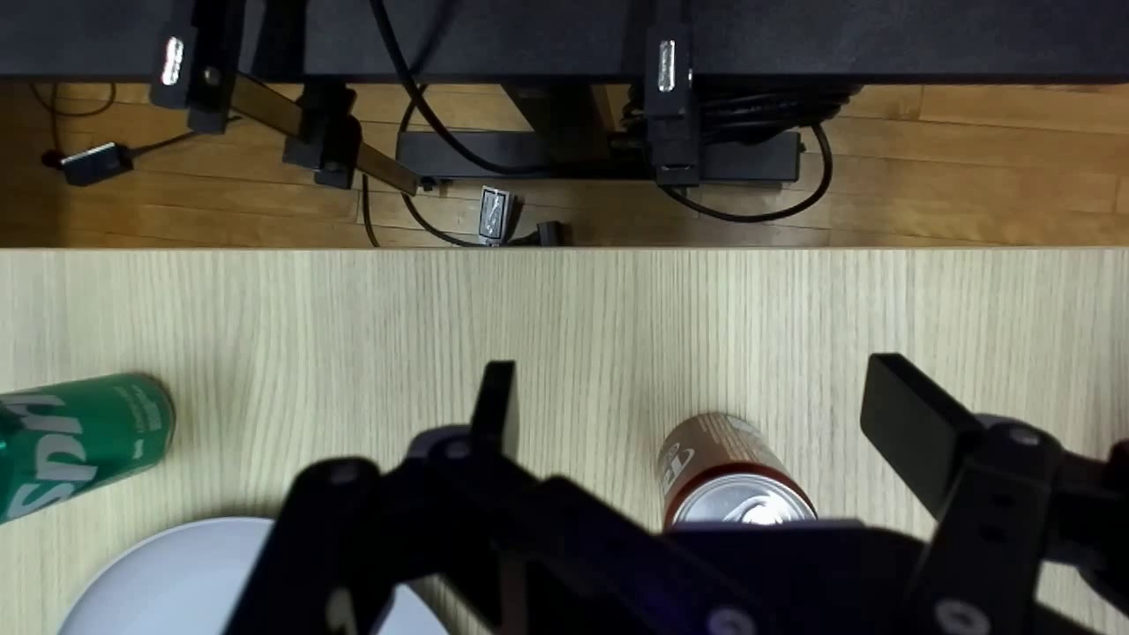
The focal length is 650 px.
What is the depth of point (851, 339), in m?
0.33
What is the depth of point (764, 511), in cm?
23.1
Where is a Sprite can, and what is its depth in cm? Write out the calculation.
Location: (84, 429)
Opposite edges: (71, 382), (91, 489)
Size in the image = √((91 − 71)² + (489 − 382)²) = 109 px
Real size ≈ 5.3 cm
Distance from the camera = focal length × real size ÷ size in the image = 650 × 5.3 ÷ 109 = 31.6 cm
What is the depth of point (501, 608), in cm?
10.3
